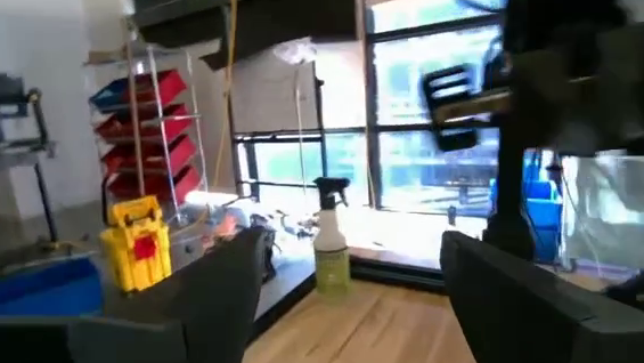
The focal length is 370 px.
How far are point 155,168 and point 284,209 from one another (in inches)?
52.22

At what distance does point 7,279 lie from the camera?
6.881 feet

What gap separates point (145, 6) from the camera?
13.232 ft

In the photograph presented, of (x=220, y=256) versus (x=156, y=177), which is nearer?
(x=220, y=256)

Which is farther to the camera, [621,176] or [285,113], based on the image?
[285,113]

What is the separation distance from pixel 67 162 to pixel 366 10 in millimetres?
3221

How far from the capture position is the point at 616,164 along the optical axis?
1.940 m

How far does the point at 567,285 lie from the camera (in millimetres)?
71

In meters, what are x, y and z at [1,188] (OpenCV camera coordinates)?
(-2.848, 0.066, 3.228)

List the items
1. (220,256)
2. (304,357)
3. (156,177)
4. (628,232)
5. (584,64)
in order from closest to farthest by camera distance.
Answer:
1. (220,256)
2. (584,64)
3. (304,357)
4. (628,232)
5. (156,177)

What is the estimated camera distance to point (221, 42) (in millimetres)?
3708

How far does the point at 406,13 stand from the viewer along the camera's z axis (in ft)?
9.775

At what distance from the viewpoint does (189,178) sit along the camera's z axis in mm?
3737

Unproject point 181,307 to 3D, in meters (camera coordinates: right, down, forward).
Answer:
(-0.024, 0.021, 0.061)

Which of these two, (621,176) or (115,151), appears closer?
(621,176)

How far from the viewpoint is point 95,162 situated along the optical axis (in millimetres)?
3867

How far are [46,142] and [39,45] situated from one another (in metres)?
1.280

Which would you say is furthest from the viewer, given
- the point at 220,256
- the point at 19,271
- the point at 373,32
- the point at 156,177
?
the point at 156,177

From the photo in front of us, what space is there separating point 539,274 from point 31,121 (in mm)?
3677

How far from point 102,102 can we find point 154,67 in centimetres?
69.4

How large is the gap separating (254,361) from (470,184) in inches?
115.57

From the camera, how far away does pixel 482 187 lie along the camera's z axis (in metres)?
3.111

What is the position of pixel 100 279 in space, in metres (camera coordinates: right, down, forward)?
(-1.466, 0.646, 2.412)
